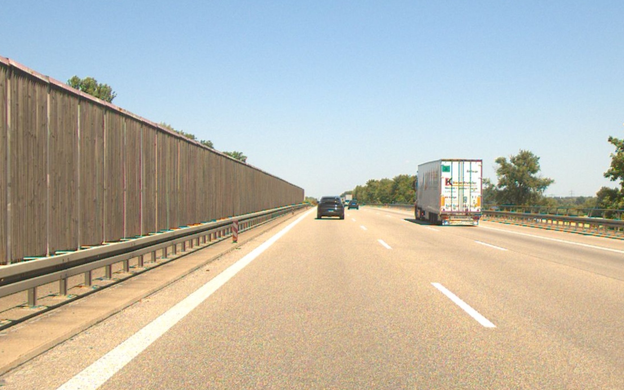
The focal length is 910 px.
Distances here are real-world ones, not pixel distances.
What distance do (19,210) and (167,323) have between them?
462cm

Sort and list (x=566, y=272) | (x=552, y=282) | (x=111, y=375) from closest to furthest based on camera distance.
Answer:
1. (x=111, y=375)
2. (x=552, y=282)
3. (x=566, y=272)

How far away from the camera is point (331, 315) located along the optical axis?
11926 millimetres

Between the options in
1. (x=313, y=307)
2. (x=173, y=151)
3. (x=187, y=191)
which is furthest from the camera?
(x=187, y=191)

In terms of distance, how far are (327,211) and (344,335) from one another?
5411 centimetres

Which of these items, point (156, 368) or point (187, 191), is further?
point (187, 191)

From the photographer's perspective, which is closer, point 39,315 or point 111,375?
point 111,375

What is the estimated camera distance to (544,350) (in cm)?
930

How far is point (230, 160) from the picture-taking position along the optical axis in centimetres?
4576

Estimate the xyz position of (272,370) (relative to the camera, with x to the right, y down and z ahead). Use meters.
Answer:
(-0.35, 1.50, 8.22)

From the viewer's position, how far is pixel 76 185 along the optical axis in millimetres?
18059

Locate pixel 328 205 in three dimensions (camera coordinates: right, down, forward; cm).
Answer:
(117, 75, 6479)

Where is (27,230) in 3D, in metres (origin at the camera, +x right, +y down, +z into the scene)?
(-4.58, 0.54, 15.06)

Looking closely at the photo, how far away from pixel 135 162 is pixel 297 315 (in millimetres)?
12260

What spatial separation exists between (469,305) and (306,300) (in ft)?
8.13

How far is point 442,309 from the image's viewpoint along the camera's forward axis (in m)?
12.8

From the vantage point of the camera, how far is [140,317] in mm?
11708

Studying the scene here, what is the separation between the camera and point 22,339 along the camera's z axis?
935 centimetres

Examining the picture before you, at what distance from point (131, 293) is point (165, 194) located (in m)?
13.8

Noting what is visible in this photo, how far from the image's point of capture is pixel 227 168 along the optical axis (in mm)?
44149

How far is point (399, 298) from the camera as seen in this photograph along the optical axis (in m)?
14.0

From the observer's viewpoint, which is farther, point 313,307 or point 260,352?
point 313,307

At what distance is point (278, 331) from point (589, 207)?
41.3 m
